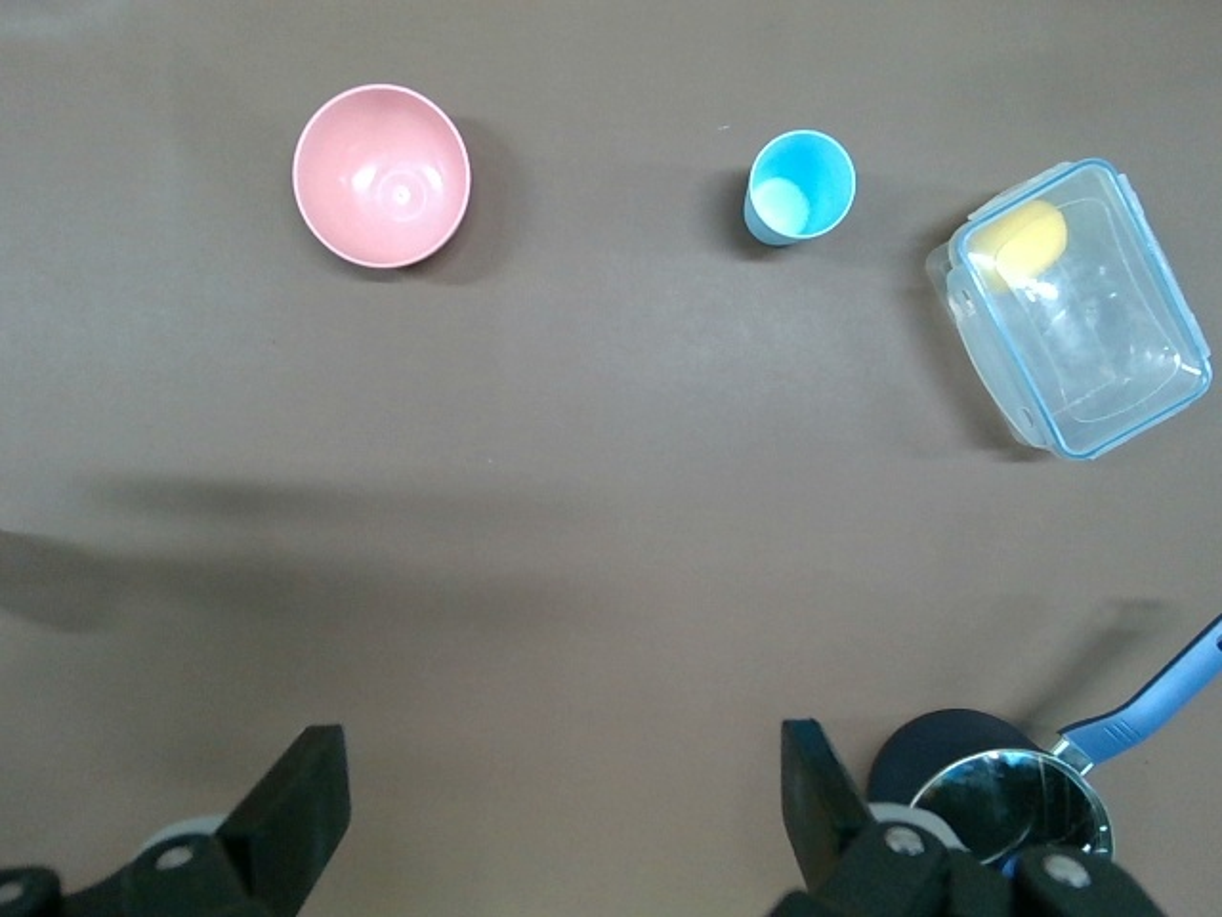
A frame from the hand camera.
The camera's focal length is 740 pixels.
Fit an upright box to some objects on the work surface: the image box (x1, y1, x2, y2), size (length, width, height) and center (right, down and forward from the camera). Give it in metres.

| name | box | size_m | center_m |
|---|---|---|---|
| clear plastic container | [926, 159, 1212, 460] | [0.207, 0.155, 0.077] | [0.349, -0.111, 0.575] |
| pink bowl | [292, 84, 472, 267] | [0.130, 0.126, 0.044] | [-0.175, -0.217, 0.582] |
| blue cup | [745, 130, 855, 246] | [0.083, 0.076, 0.057] | [0.139, -0.207, 0.576] |

